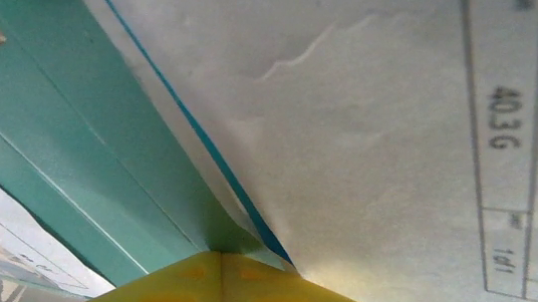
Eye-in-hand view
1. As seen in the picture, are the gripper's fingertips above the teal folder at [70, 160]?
No.
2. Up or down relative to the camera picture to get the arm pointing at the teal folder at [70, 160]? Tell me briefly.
Needs to go up.
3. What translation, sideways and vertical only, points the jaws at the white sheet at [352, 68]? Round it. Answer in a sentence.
Adjust 1 cm right and 6 cm up.
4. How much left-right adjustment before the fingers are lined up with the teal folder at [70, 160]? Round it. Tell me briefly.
Around 3 cm left.
